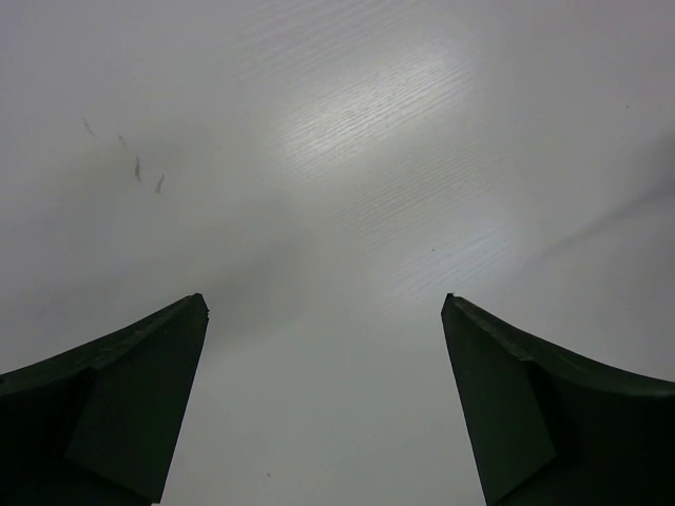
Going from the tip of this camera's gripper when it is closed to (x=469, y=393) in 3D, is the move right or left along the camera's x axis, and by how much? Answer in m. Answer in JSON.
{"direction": "right", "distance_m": 0.044}

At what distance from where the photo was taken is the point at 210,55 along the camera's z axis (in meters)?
0.277

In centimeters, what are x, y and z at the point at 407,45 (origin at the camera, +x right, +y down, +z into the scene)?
(4.9, -15.5, 30.7)

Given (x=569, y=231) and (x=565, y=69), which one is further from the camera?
(x=569, y=231)

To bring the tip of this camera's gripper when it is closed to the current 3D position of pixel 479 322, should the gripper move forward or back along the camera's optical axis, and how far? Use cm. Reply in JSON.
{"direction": "back", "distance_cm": 3.6}

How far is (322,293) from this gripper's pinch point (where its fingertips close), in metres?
0.185

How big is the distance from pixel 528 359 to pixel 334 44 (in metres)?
0.274

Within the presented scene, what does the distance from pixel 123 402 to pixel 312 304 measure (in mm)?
241

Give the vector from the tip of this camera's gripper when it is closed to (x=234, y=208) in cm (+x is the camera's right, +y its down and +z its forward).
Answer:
(-7.2, -5.2, 15.4)

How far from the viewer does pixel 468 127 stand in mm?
332

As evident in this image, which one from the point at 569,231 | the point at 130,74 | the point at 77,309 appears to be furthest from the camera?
the point at 569,231

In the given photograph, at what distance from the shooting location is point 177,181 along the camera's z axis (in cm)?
29.0

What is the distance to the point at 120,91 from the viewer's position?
0.270 meters

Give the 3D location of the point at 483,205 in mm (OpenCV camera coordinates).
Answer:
(121, -41, 350)

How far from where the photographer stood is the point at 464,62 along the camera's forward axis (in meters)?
0.319

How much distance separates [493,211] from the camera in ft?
1.160

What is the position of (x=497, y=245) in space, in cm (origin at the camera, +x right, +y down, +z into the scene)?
(13.7, -0.7, 36.2)

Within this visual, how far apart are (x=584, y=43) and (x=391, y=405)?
350 millimetres

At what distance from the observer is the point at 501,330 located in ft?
0.345

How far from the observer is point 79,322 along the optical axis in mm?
295

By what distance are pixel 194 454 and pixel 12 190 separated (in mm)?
238

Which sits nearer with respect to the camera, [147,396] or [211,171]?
[147,396]

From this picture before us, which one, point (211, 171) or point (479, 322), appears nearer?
point (479, 322)

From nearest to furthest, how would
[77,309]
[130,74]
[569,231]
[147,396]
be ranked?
1. [147,396]
2. [130,74]
3. [77,309]
4. [569,231]

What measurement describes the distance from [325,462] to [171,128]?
30.4 centimetres

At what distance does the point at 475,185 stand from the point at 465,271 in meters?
0.074

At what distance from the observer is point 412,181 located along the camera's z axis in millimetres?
331
